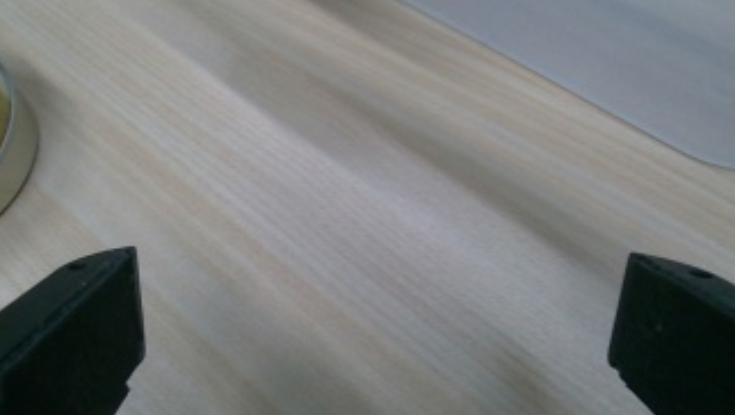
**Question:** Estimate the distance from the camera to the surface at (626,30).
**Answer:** 167 millimeters.

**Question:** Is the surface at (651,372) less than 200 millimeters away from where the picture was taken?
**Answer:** Yes.

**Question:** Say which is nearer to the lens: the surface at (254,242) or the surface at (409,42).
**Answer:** The surface at (254,242).

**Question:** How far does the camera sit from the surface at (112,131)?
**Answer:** 147 millimeters.

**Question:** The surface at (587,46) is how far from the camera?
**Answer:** 163 millimeters.

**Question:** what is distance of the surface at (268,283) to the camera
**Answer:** 127 millimeters.

